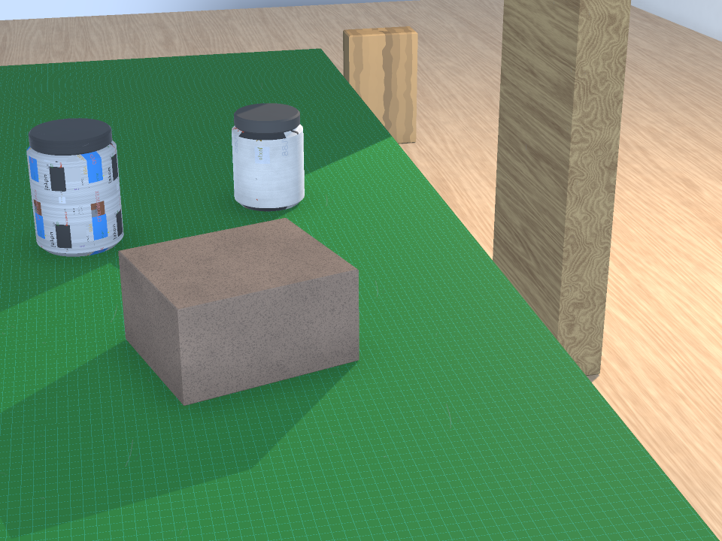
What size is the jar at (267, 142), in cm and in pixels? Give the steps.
Physical span ≈ 12.2 cm
Edge pixels: (266, 103), (269, 210)
Span in pixels = √((269 − 266)² + (210 − 103)²) = 107 px
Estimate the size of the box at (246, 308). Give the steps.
Physical span ≈ 21.5 cm
Edge pixels: (124, 333), (358, 287)
Span in pixels = √((358 − 124)² + (333 − 287)²) = 238 px
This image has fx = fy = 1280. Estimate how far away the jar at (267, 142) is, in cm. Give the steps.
Distance = focal length × physical span ÷ span in pixels = 1280 × 12.2 ÷ 107 = 145.9 cm
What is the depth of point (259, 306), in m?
1.026
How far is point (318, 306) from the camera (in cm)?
105.4
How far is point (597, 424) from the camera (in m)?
0.997
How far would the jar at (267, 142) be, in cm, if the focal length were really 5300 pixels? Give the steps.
Distance = focal length × physical span ÷ span in pixels = 5300 × 12.2 ÷ 107 = 604.3 cm
